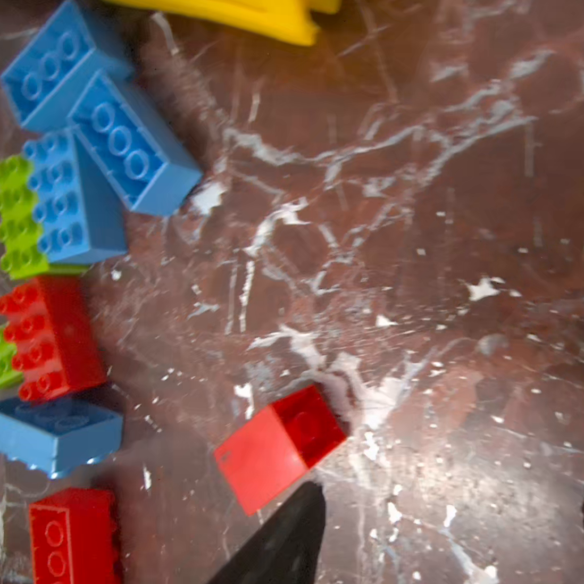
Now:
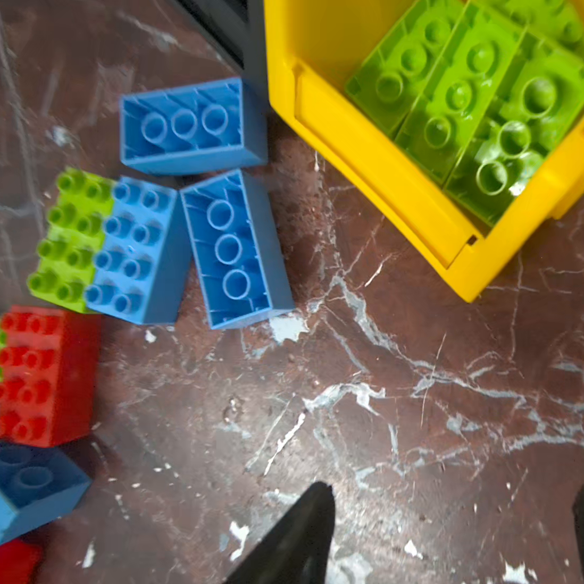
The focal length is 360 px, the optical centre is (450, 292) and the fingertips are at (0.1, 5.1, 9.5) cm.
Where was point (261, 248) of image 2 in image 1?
[142, 122]
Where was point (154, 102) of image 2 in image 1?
[23, 65]
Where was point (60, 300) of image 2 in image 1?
[28, 269]
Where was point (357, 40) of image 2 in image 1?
out of view
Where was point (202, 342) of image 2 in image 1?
[153, 253]
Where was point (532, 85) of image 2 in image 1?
out of view
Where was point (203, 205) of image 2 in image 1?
[89, 119]
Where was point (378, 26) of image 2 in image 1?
out of view
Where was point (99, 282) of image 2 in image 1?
[45, 233]
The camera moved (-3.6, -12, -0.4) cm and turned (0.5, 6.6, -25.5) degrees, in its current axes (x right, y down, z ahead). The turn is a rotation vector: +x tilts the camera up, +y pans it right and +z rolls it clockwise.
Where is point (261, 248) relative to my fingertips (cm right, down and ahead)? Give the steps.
In image 1: (142, 122)
Lens distortion: small
With the camera's turn undone = (142, 122) rotated by (-0.5, -6.6, 25.5) degrees = (184, -27)
Shift in y = -27 - 248 = -275 px
Pixels from centre = -27 - 292 = -319 px
Depth = (focal length × move down - pixels from centre × move ahead) / shift = (360 × (-12) - (-319) × (-0.4)) / (-275) = (-4320 - 127.6) / (-275) = -4447.6 / (-275) = 16.2 cm
Right of the camera = (x - centre x) × depth / focal length = (261 - 450) × 16.2 / 360 = -8.5 cm
Down from the camera = (y - centre y) × depth / focal length = (248 - 292) × 16.2 / 360 = -2.0 cm
From the fingertips = (right, down, depth) - fingertips = (-8.5, -2.0, 16.2) - (0.1, 5.1, 9.5) = (-8.6, -7.1, 6.7) cm
Would closing now pinch that exact spot? no
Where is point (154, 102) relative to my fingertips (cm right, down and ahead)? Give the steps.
In image 1: (23, 65)
Lens distortion: small
With the camera's turn undone = (23, 65) rotated by (-0.5, -6.6, 25.5) degrees = (82, -154)
Shift in y = -154 - 102 = -256 px
Pixels from centre = -154 - 292 = -446 px
Depth = (focal length × move down - pixels from centre × move ahead) / shift = (360 × (-12) - (-446) × (-0.4)) / (-256) = (-4320 - 178.4) / (-256) = -4498.4 / (-256) = 17.6 cm
Right of the camera ≈ -14.5 cm
Down from the camera ≈ -8.7 cm
From the fingertips = (right, down, depth) - fingertips = (-14.5, -8.7, 17.6) - (0.1, 5.1, 9.5) = (-14.6, -13.8, 8.1) cm
Would closing now pinch that exact spot? no
